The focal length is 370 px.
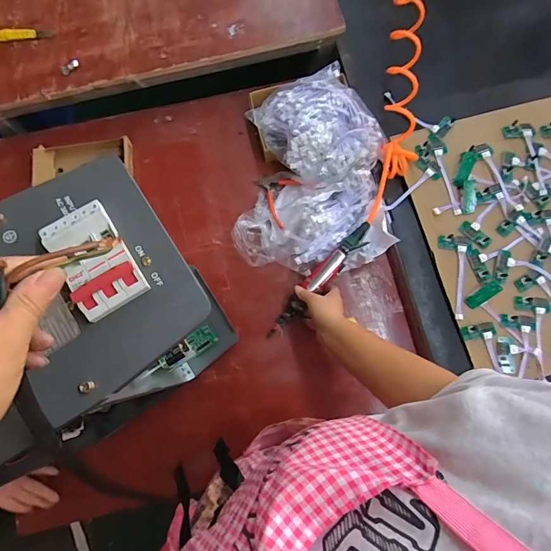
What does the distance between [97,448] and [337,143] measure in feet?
2.31

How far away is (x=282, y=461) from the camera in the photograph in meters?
0.29

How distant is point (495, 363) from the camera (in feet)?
2.17

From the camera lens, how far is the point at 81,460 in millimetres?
634

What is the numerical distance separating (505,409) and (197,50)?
812 mm

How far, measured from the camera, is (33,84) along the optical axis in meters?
0.74

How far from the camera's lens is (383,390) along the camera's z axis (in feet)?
1.71

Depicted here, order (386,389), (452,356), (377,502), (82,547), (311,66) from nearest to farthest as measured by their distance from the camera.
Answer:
(377,502), (386,389), (452,356), (311,66), (82,547)

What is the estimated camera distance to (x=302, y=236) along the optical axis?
2.363 feet

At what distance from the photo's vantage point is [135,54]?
763mm

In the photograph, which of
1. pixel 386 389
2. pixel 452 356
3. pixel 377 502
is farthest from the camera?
pixel 452 356

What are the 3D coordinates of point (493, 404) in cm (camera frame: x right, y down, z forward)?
(14.3, 8.5, 24.4)

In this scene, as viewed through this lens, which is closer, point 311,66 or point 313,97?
point 313,97

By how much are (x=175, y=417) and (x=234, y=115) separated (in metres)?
0.64

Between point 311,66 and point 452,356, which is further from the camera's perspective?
point 311,66

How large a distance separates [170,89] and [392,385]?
1097mm

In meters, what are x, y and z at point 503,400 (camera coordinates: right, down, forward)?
(0.150, 0.082, 0.245)

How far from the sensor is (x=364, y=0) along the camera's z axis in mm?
813

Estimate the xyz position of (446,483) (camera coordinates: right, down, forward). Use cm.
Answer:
(10.5, 12.7, 22.8)

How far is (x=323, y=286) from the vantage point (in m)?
0.73

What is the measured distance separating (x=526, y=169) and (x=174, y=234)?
708mm

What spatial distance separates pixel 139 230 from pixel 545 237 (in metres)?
0.73

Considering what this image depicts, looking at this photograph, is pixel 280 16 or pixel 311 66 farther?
pixel 311 66
